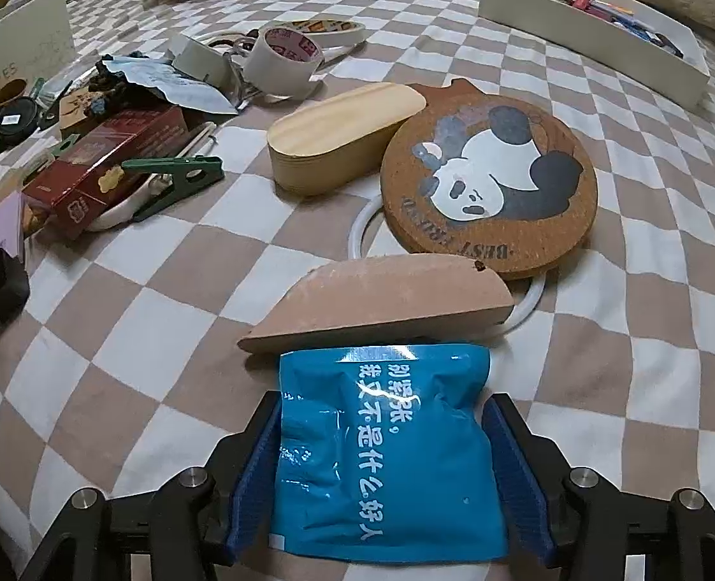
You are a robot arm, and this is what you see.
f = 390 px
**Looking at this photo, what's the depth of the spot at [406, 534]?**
8.7 cm

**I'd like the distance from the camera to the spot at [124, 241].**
16.2 cm

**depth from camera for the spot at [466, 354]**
11.1 cm

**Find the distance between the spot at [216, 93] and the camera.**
21.9 cm

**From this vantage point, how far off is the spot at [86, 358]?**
12.7 cm

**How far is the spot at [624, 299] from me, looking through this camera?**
14.2 cm

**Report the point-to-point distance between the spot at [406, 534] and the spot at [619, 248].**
15.7 cm

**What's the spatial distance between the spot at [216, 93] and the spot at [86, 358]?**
17.8 cm

